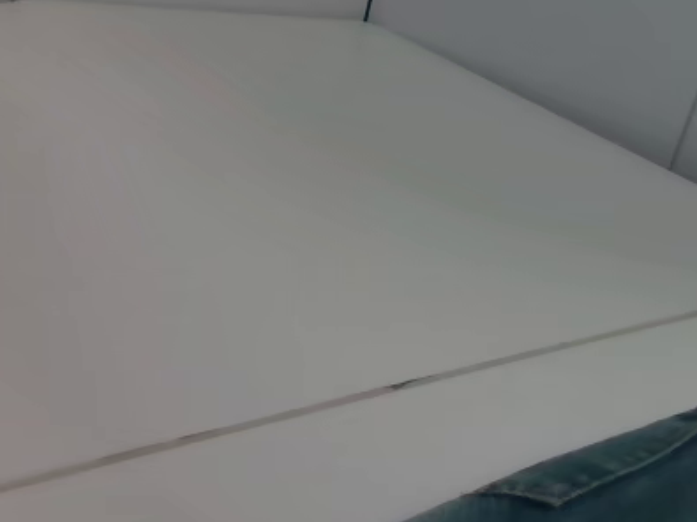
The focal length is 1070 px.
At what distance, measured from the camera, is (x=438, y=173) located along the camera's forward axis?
2.395 ft

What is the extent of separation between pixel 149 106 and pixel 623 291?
33.5cm

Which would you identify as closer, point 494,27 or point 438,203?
point 438,203

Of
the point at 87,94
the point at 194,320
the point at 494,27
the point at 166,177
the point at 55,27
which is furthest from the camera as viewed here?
the point at 494,27

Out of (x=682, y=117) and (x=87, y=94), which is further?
(x=682, y=117)

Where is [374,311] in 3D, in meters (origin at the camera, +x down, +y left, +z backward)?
(0.025, -0.013, -0.525)

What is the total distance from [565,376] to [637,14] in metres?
0.487

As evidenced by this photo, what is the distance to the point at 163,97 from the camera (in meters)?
0.746

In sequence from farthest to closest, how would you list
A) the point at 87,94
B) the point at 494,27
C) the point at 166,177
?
the point at 494,27
the point at 87,94
the point at 166,177

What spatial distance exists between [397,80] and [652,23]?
8.52 inches

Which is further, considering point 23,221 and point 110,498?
point 23,221

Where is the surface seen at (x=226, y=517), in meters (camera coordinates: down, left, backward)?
(0.086, 0.041, -0.365)

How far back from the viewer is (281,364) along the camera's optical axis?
1.516 ft

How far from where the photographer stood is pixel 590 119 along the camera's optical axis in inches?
36.90

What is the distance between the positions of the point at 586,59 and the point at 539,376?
50.3 cm

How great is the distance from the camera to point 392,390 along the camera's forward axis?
46.2cm

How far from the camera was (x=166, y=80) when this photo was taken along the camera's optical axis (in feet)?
2.577

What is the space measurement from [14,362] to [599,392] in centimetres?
25.8

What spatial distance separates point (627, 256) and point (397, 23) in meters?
0.491

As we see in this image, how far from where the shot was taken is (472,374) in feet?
1.607

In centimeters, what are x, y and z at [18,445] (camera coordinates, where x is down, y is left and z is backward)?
(6.3, 11.3, -37.7)

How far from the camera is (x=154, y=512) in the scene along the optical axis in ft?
1.182

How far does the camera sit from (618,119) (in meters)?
0.917
